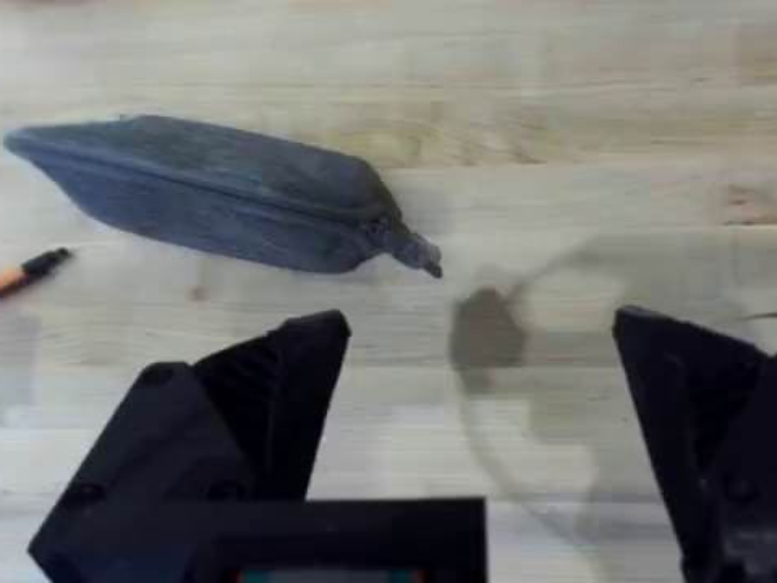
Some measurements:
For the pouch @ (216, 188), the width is 78 millimetres.
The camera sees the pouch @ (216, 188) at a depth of 326 millimetres.
